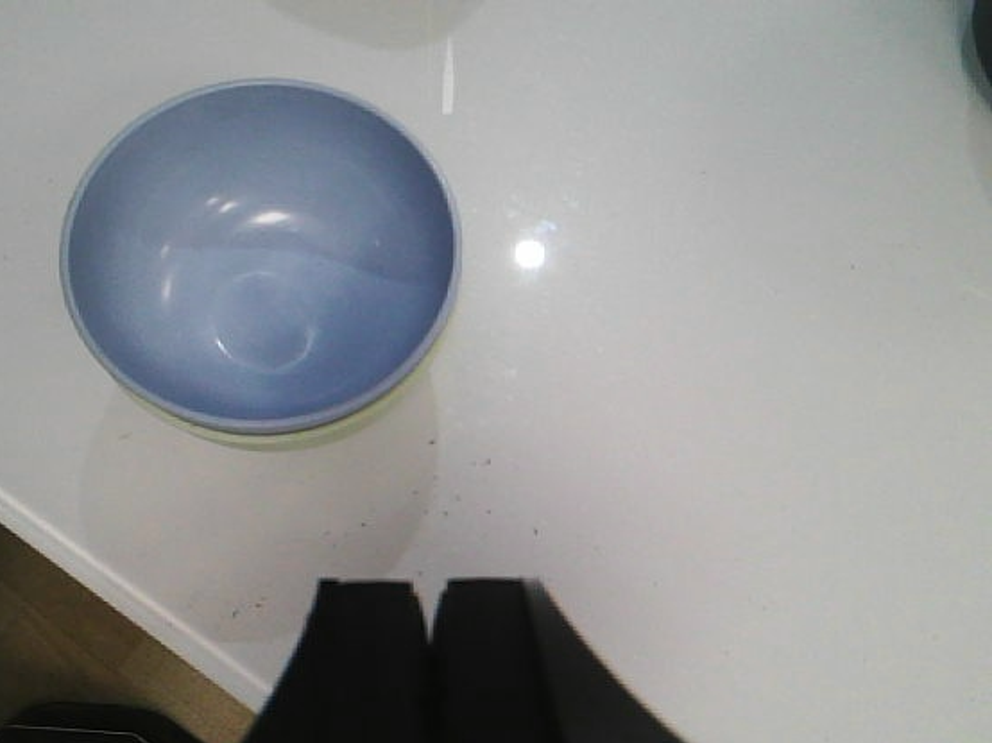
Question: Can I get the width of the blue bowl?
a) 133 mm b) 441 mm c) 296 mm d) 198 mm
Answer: a

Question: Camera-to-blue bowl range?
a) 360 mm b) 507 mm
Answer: a

